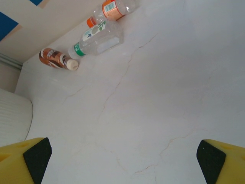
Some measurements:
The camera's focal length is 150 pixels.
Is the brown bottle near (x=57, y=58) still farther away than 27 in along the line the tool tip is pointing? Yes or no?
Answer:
No.
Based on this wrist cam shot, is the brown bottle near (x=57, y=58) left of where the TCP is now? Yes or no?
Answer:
Yes.
